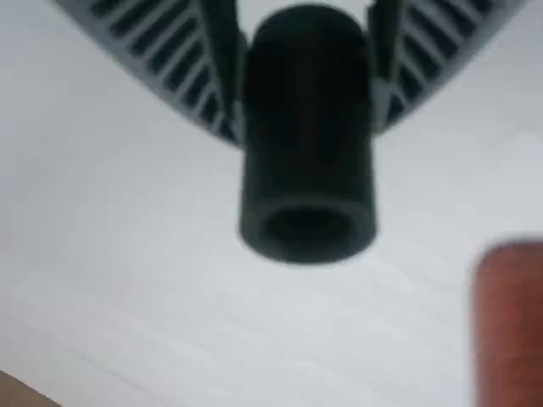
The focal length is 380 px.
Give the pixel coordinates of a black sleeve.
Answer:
(307, 162)

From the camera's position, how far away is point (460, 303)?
0.228 m

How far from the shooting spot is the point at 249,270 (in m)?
0.263

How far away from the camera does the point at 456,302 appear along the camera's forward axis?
0.750 ft
